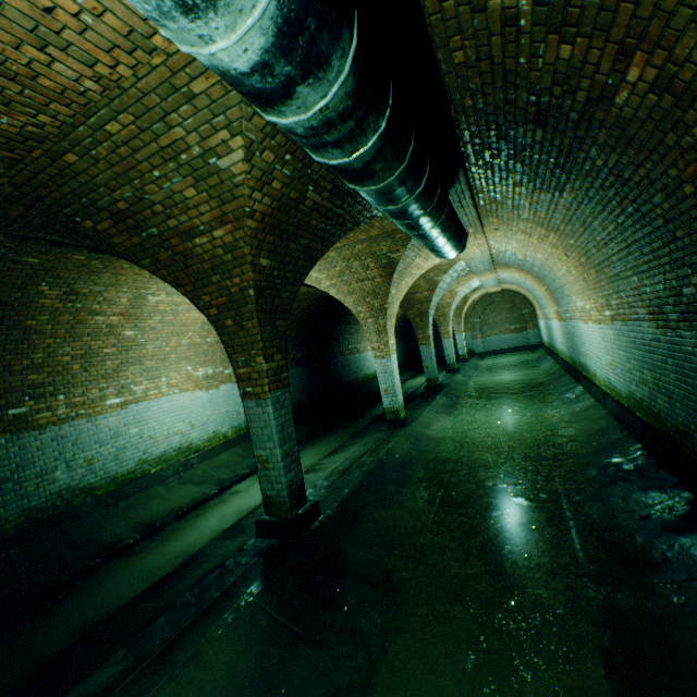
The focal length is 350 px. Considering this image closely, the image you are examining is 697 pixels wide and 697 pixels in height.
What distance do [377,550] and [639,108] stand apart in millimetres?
5000

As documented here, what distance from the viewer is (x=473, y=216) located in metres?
6.50

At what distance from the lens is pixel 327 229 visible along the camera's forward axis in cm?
479

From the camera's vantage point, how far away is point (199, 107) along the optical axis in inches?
105

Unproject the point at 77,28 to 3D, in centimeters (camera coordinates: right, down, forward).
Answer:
(-158, -186, 203)

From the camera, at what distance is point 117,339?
7.46 meters

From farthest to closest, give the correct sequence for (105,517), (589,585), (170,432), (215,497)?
(170,432) > (215,497) > (105,517) > (589,585)

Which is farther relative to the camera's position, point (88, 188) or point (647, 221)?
point (647, 221)

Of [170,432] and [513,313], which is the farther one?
[513,313]

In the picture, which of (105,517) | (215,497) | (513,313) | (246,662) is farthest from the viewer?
(513,313)

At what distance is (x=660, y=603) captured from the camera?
2.91m

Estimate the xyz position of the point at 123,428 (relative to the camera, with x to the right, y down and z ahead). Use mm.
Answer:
(-4923, 1752, 7629)

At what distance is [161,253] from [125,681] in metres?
4.00

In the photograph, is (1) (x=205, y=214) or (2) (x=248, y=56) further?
(1) (x=205, y=214)

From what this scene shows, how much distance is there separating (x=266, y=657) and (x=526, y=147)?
18.7ft

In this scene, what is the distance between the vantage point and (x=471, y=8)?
2268 mm

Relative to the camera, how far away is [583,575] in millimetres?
3428

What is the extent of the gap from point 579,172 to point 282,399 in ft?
14.7

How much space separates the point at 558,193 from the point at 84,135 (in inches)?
214

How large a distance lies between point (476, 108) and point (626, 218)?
224 cm

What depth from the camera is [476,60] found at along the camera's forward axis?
2730mm

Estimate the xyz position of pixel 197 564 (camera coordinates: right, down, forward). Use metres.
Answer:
(-2.10, 3.01, 4.85)

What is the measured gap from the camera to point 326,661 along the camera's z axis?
2.96 metres
